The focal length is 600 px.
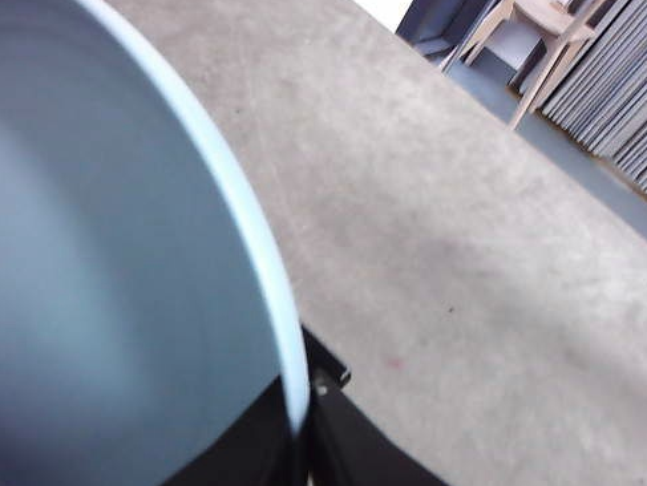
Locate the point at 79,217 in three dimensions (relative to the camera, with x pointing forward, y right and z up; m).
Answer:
(0.155, -0.063, 0.007)

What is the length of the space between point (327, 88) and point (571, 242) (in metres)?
0.302

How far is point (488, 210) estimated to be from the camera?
608 millimetres

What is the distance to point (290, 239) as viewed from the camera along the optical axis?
0.444m

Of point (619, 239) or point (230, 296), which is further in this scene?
point (619, 239)

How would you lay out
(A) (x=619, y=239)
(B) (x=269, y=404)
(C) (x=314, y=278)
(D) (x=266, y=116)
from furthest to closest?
(A) (x=619, y=239)
(D) (x=266, y=116)
(C) (x=314, y=278)
(B) (x=269, y=404)

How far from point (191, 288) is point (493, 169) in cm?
58.3

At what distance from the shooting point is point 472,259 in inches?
21.13

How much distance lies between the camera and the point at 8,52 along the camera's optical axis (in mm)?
145

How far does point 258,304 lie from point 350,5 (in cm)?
75.1

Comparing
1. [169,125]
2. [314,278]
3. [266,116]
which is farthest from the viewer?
[266,116]

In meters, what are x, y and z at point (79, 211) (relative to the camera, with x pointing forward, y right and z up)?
(0.154, -0.063, 0.008)

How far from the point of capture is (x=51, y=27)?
135 millimetres

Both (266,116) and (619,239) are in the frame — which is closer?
(266,116)

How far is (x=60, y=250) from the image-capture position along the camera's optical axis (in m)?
0.160

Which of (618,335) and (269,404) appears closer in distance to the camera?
(269,404)

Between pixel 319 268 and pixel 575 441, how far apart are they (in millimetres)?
223

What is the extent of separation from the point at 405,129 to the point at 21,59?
1.742 feet

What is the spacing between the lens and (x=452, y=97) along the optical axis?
0.758 m

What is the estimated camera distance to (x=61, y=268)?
0.530 feet

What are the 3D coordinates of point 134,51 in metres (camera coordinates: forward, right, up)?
(0.109, -0.034, 0.034)

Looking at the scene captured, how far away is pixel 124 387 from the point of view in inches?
6.36

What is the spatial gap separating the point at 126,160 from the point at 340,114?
476mm
